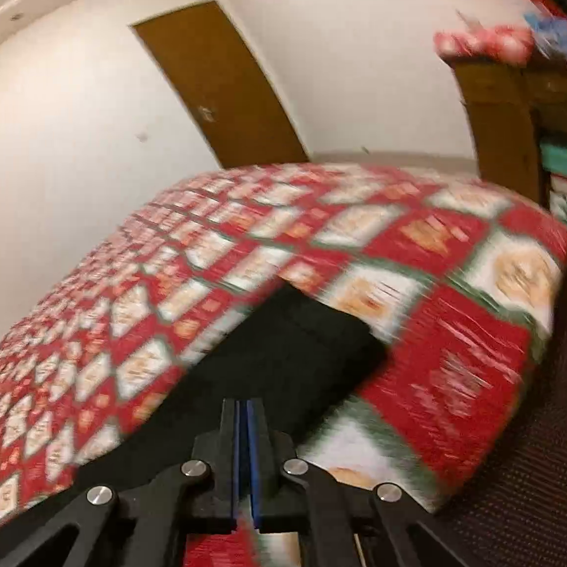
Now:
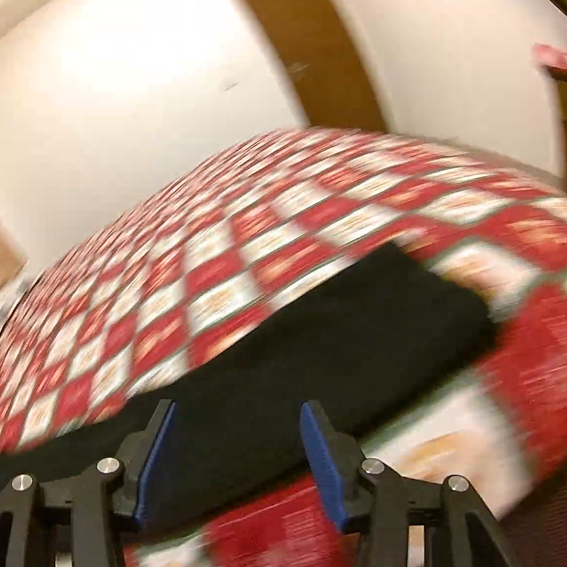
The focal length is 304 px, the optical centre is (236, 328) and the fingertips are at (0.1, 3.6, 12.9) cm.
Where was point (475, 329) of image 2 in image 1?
[358, 352]
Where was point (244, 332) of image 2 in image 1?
[163, 393]
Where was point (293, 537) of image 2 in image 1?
out of view
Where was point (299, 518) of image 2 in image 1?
[221, 560]
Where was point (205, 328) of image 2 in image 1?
[132, 394]
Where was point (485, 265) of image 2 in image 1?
[373, 284]
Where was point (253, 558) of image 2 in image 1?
out of view
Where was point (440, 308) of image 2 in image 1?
[324, 343]
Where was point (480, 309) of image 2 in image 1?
[365, 335]
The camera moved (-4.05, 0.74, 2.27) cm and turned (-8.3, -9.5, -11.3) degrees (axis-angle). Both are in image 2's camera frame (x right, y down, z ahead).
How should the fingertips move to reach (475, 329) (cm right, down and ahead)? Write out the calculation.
Match in image 1: (358, 352)
Lens distortion: too large to triangulate
Depth ≈ 13.8 cm
Right of the camera ≈ 14.0 cm
Down from the camera ≈ 0.1 cm
From the fingertips = (right, down, depth) - fingertips = (14.0, 0.1, 13.8) - (0.1, 3.6, 12.9) = (13.9, -3.5, 0.9) cm
Between the fingers? no
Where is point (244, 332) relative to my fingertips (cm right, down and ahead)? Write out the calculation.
Match in image 1: (163, 393)
Lens distortion: too large to triangulate
Depth ≈ 29.8 cm
Right of the camera = (x - centre x) · depth / focal length = (244 - 236) · 29.8 / 304 = 0.8 cm
Down from the camera = (y - centre y) · depth / focal length = (332 - 328) · 29.8 / 304 = 0.4 cm
From the fingertips = (right, down, depth) - fingertips = (0.8, 0.4, 29.8) - (0.1, 3.6, 12.9) = (0.7, -3.2, 16.9) cm
Between the fingers? no
